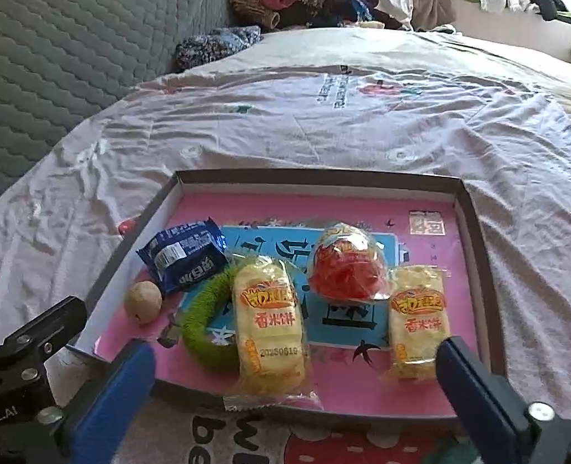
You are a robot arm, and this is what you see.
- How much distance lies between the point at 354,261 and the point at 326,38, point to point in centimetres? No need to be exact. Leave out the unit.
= 117
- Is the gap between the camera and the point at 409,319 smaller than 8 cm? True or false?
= false
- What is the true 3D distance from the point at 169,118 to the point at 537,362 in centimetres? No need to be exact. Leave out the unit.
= 62
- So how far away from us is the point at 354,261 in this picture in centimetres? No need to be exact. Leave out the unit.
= 21
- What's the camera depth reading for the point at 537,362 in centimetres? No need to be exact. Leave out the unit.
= 18
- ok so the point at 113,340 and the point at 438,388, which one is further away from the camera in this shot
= point at 113,340
